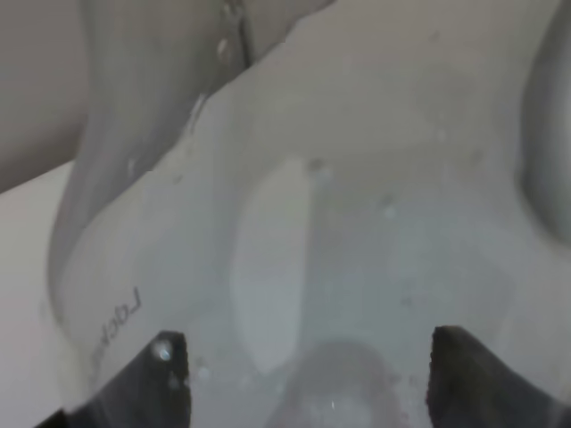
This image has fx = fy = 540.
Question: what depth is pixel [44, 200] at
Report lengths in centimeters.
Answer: approximately 24 centimeters

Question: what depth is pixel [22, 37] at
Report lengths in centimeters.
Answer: approximately 26 centimeters

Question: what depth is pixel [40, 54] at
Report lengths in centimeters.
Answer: approximately 27 centimeters

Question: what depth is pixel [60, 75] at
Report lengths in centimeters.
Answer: approximately 28 centimeters

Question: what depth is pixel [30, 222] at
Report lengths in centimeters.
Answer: approximately 23 centimeters

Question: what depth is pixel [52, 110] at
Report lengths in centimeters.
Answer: approximately 27 centimeters

